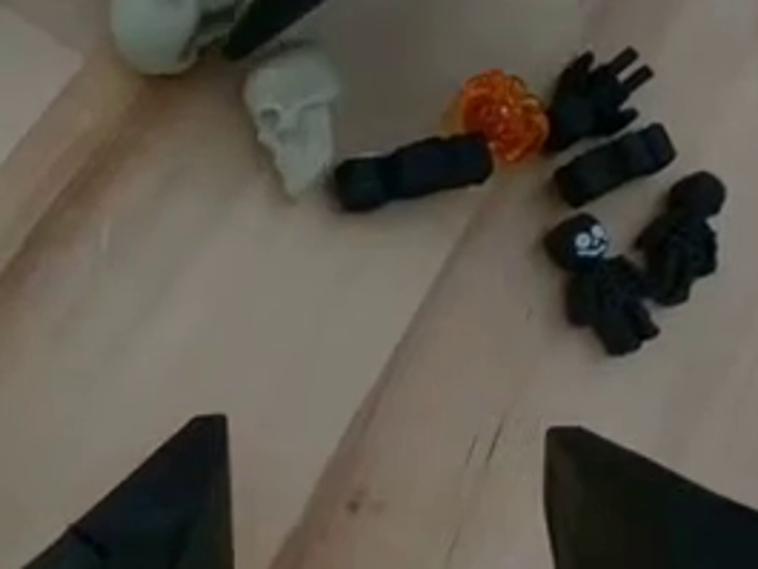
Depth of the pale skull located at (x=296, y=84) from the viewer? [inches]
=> About 7.9 in.
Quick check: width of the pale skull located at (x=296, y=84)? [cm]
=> Best guess: 1.9 cm.
